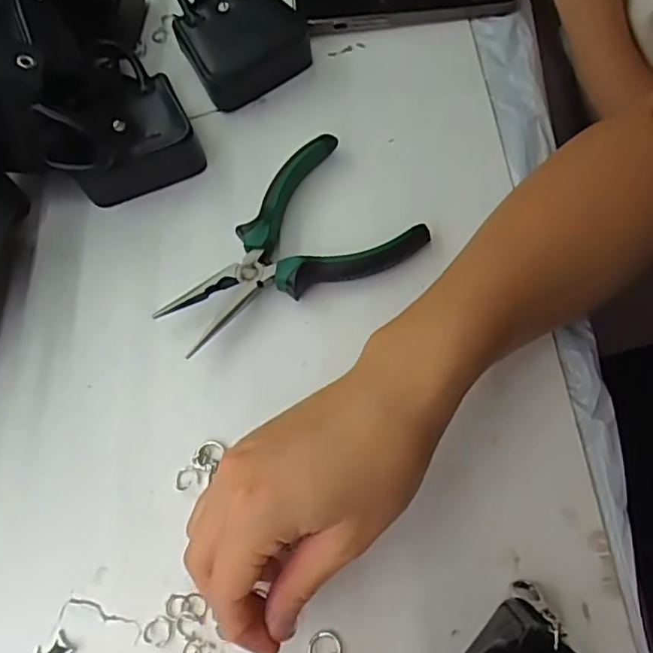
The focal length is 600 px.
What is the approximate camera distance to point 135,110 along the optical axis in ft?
1.234

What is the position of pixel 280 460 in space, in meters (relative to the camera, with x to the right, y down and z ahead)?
(-0.018, 0.052, 0.234)

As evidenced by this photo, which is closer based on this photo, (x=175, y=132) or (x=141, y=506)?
(x=141, y=506)

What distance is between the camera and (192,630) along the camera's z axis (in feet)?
0.953

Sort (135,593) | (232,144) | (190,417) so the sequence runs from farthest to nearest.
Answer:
(232,144), (190,417), (135,593)

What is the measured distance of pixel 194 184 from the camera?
392 mm

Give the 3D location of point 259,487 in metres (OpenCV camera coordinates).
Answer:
(-0.025, 0.061, 0.230)

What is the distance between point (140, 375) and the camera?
1.134 ft

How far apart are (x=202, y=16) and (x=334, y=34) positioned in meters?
0.091

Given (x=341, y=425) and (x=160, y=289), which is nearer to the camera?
(x=341, y=425)

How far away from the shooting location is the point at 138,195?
0.386m

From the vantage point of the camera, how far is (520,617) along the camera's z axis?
0.268m

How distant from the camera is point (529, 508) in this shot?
0.297m

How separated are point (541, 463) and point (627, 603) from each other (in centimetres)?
7.2

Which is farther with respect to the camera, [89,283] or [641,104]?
[89,283]

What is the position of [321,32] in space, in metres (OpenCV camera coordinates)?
(-0.003, -0.208, 0.419)

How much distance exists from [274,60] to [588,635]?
0.380 metres

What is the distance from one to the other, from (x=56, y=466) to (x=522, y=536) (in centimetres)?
24.6

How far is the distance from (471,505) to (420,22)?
0.329 metres

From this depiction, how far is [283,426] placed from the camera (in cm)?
25.5

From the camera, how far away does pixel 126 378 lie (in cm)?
34.5

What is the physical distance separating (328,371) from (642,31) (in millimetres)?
321

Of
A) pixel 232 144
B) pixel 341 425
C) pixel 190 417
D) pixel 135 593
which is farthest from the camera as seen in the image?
pixel 232 144
